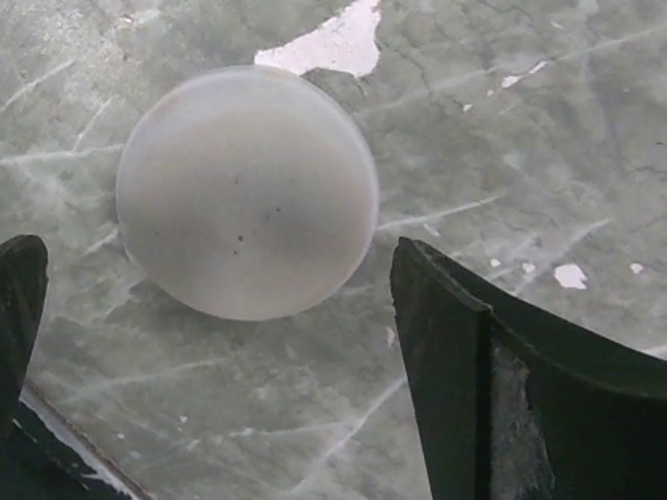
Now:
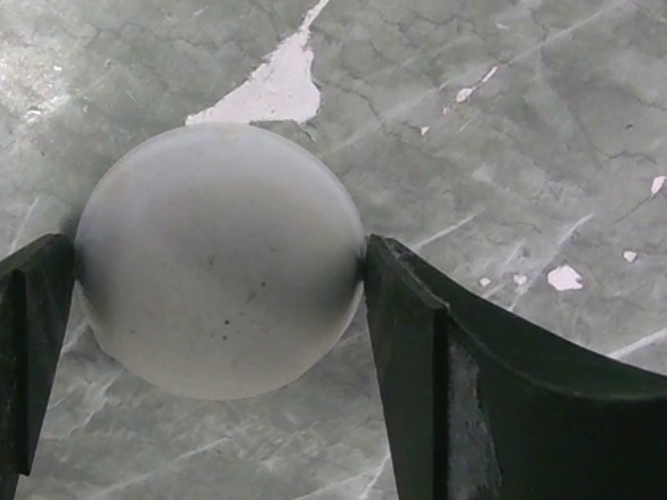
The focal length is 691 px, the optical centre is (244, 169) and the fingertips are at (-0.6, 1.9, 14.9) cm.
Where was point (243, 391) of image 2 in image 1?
[249, 314]
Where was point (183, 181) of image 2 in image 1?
[227, 111]
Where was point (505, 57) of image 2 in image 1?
[555, 55]
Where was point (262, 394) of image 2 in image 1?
[266, 321]
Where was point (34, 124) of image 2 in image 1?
[123, 30]
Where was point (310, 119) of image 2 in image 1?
[365, 76]
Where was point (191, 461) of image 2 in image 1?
[192, 372]
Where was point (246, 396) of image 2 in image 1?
[252, 319]
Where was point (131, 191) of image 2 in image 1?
[179, 113]
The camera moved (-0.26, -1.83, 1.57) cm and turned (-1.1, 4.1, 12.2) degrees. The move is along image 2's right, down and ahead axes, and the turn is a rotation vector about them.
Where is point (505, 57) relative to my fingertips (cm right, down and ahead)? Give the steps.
In image 1: (555, 55)
Lens distortion: small
Corrected for the turn = (555, 55) rotated by (1.1, -4.1, -12.2) degrees = (467, -12)
Disparity in y = -12 - 57 = -69 px
Pixels from centre = -12 - 169 = -181 px
Depth = (focal length · move down - pixels from centre · move ahead) / disparity = (691 · (-1.83) - (-181) · 1.57) / (-69) = (-1264.53 - (-284.17)) / (-69) = -980.36 / (-69) = 14.2 cm
Right of the camera = (x - centre x) · depth / focal length = (505 - 244) · 14.2 / 691 = 5.4 cm
Down from the camera = (y - centre y) · depth / focal length = (57 - 169) · 14.2 / 691 = -2.3 cm
Offset = (right, down, depth) - fingertips = (5.4, -2.3, 14.2) - (-0.6, 1.9, 14.9) = (6.0, -4.2, -0.7) cm
If I closed now, would that point be between the fingertips? no
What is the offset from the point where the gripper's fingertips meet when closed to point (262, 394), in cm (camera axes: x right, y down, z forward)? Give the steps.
In image 1: (266, 321)
Lens distortion: small
Corrected for the turn = (266, 321) rotated by (1.1, -4.1, -12.2) degrees = (247, 304)
Disparity in y = 304 - 394 = -90 px
Pixels from centre = 304 - 169 = 135 px
Depth = (focal length · move down - pixels from centre · move ahead) / disparity = (691 · (-1.83) - 135 · 1.57) / (-90) = (-1264.53 - 211.95) / (-90) = -1476.48 / (-90) = 16.4 cm
Right of the camera = (x - centre x) · depth / focal length = (262 - 244) · 16.4 / 691 = 0.4 cm
Down from the camera = (y - centre y) · depth / focal length = (394 - 169) · 16.4 / 691 = 5.3 cm
Offset = (right, down, depth) - fingertips = (0.4, 5.3, 16.4) - (-0.6, 1.9, 14.9) = (1.0, 3.4, 1.5) cm
If I closed now, would that point be between the fingertips? no
